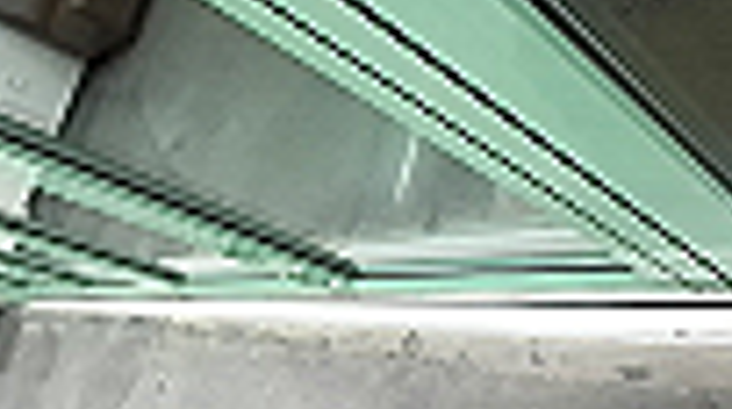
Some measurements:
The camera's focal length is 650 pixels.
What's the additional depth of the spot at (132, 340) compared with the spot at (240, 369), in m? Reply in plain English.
Roughly 0.70 meters.

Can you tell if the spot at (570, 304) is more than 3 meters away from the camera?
Nope.

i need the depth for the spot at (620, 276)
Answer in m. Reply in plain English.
1.11 meters, roughly.

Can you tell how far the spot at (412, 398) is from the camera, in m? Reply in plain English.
About 1.49 meters.

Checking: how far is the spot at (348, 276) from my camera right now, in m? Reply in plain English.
About 1.67 meters.

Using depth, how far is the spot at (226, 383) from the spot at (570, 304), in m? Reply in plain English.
1.25 meters or so.

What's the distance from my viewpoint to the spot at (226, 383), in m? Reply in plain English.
I'd say 2.11 meters.

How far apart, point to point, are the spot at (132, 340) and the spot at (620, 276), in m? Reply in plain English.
That's roughly 2.21 meters.

